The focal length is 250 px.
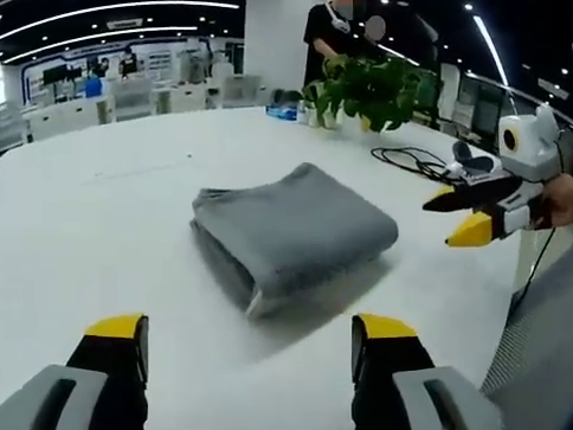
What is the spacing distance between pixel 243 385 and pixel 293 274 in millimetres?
90

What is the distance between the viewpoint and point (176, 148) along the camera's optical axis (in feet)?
1.760

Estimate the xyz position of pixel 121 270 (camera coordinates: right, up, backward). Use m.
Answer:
(-0.165, -0.059, -0.211)

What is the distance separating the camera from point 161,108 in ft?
7.447

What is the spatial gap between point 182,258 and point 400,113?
0.656m

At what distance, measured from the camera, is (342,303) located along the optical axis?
0.220 m

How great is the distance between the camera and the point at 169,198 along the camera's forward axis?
0.343 m

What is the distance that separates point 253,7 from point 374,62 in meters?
3.699

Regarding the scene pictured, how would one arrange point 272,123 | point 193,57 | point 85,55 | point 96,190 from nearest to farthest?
point 96,190 < point 272,123 < point 193,57 < point 85,55

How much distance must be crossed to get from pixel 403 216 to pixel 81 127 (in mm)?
2769

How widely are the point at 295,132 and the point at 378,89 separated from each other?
29.2 centimetres

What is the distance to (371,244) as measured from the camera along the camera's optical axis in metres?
0.239

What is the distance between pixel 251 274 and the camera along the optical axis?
0.178 metres

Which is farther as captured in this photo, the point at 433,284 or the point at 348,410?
the point at 433,284

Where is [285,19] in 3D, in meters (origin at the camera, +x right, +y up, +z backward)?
(0.059, 2.542, -2.566)

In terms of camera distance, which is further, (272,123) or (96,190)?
(272,123)

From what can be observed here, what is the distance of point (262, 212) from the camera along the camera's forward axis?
0.248 meters

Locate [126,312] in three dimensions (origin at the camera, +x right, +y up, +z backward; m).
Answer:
(-0.136, -0.086, -0.173)

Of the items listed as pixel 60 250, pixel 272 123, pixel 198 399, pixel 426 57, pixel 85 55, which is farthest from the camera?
pixel 85 55

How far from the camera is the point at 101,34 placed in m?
3.410

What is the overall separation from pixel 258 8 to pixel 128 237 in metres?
4.095

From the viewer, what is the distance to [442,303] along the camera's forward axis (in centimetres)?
22.3

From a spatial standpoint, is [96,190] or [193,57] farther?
[193,57]
